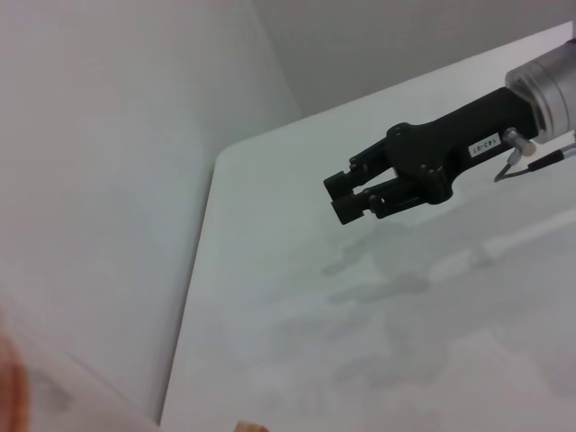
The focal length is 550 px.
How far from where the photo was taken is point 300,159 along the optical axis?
0.602m

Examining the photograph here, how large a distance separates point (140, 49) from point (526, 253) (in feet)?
1.383

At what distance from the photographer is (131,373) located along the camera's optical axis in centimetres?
44.0

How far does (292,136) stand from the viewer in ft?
2.112

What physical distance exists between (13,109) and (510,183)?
0.386m

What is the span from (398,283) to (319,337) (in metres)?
0.074

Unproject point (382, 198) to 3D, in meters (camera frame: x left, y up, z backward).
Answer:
(-0.065, 0.013, -0.357)

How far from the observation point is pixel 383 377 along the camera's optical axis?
0.376 meters

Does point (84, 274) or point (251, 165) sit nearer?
point (84, 274)

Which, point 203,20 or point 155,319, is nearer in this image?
point 155,319

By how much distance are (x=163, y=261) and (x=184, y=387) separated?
13.1cm

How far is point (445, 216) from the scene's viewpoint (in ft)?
1.509

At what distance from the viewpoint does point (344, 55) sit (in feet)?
3.412

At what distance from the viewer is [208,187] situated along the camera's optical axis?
2.145 feet

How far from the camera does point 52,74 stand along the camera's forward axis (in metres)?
0.436

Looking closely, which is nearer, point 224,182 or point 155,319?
point 155,319

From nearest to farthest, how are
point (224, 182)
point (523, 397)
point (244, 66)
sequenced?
point (523, 397)
point (224, 182)
point (244, 66)

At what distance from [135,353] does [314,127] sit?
1.075ft

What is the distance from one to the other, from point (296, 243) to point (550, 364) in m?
0.235

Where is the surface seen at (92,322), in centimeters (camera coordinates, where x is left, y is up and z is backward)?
(14.1, -7.8, -41.1)

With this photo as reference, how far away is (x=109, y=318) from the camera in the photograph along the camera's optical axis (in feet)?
1.409

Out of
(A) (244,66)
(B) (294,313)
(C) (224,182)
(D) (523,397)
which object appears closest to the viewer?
(D) (523,397)

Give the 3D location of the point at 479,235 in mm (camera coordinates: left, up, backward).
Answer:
(-154, -13, -431)
